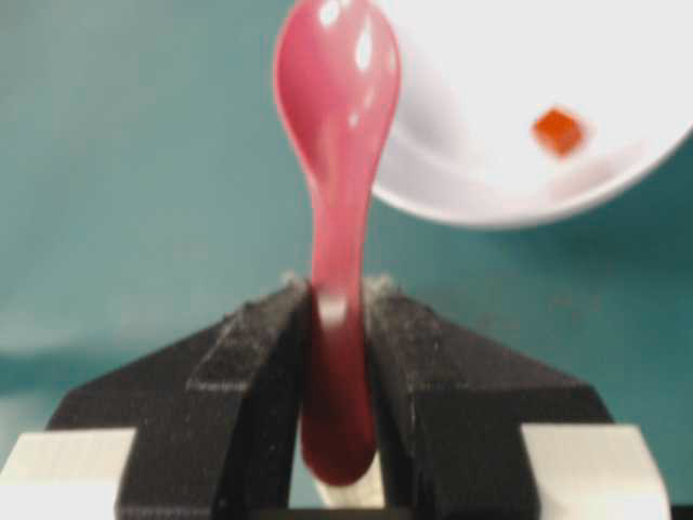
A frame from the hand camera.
From the camera's point of view, which is nearer: pixel <259, 168> or pixel <639, 101>? Pixel <639, 101>
Pixel <33, 79> and pixel <641, 145>: which of them is farther from the lens? Pixel <33, 79>
Quick one: depth of pixel <669, 359>, in mm? Roughly 260 mm
Compared with pixel <317, 294>, is pixel <24, 410> farther from the camera? Yep
How far is it from pixel <669, 359> over to pixel <33, 79>, in mm? Roughly 421 mm
